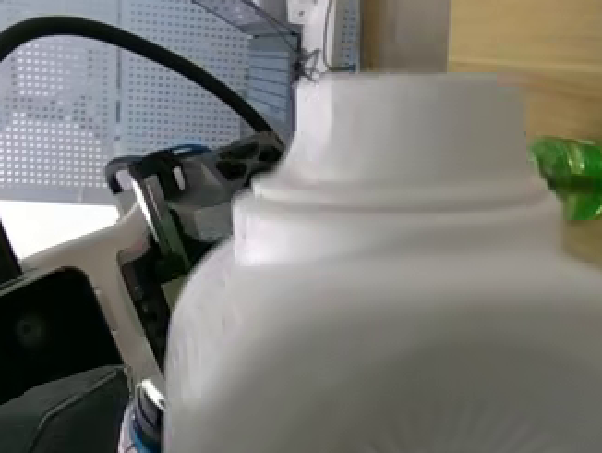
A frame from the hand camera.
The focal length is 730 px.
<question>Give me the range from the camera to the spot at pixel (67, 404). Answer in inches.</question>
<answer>3.1 in</answer>
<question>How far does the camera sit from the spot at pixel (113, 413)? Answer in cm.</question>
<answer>9.0 cm</answer>
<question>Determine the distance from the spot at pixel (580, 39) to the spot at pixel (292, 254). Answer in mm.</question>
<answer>358 mm</answer>
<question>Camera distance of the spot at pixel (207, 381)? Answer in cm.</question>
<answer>7.0 cm</answer>
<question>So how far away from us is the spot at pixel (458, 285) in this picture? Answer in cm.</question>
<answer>6.9 cm</answer>
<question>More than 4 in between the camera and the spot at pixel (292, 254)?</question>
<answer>No</answer>
